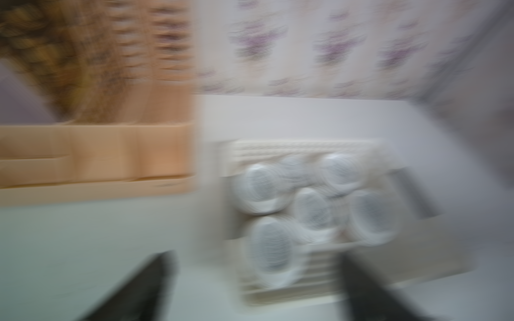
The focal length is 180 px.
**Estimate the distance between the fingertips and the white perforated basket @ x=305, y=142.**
25.4 cm

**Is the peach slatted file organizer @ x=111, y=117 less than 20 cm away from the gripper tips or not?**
No

